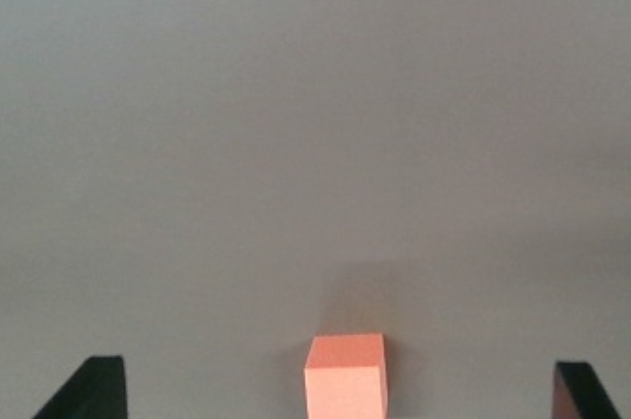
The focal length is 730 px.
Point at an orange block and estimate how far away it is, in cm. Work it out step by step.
Location: (345, 365)
Edges: (306, 389), (387, 385)
Span in the image = √((387 − 306)² + (389 − 385)²) = 81 px
Actual span ≈ 6.4 cm
Depth = focal length × actual span ÷ span in the image = 730 × 6.4 ÷ 81 = 57.7 cm
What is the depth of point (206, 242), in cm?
61.5
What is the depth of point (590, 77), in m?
0.58
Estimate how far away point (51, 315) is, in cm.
62.9
